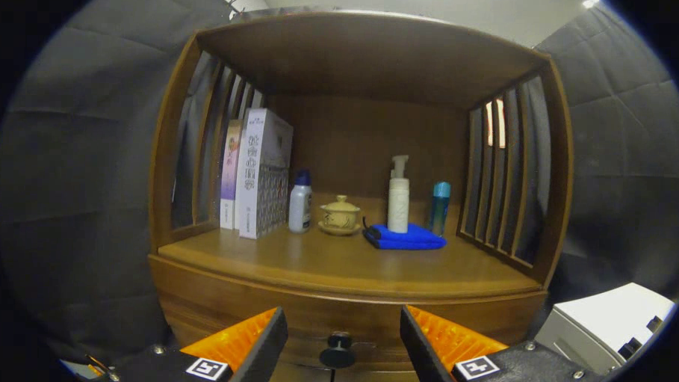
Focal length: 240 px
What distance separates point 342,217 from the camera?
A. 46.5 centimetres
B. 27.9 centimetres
A
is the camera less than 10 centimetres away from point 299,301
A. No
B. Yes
A
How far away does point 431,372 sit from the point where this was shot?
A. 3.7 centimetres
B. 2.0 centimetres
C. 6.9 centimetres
C
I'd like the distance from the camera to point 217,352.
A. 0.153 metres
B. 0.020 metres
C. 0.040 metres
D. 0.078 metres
D
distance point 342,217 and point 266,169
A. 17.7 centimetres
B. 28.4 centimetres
A
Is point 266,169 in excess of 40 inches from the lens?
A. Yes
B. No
B
